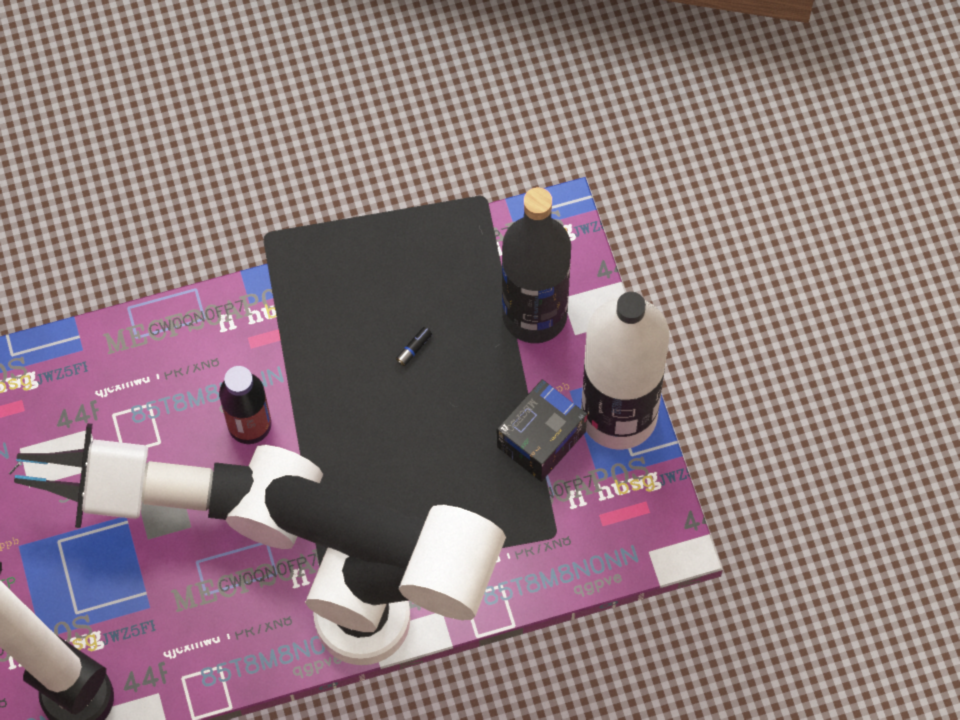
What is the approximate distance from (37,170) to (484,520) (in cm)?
159.1

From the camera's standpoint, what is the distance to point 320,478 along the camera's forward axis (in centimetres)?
291.4

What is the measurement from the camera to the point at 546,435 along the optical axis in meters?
2.948

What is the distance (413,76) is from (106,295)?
577 millimetres

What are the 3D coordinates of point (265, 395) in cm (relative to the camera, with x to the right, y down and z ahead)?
(-23.9, 4.0, 294.5)

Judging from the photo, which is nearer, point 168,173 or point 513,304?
point 513,304

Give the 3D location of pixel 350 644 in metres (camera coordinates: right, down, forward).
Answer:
(-0.141, 0.311, 2.884)

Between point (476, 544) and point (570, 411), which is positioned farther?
point (570, 411)

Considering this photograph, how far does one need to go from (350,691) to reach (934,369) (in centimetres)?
96.6

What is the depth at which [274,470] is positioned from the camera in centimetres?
287.8

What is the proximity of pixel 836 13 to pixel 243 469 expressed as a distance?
1563mm

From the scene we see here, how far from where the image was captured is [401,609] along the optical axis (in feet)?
9.510

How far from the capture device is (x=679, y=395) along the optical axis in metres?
3.822

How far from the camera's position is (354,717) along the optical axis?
143.50 inches

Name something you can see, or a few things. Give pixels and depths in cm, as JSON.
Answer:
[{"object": "box", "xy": [541, 430], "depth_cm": 295.1}, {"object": "bottle", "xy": [624, 371], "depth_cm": 278.9}]

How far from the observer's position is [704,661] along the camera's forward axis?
3.671 meters

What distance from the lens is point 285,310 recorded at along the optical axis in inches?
120.99

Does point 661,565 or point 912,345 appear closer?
point 661,565
